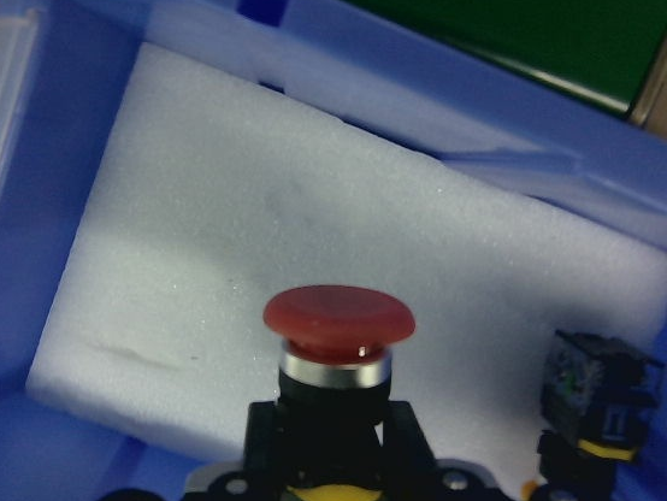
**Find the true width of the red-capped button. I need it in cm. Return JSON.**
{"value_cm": 4.2}

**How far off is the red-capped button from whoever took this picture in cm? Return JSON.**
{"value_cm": 15.0}

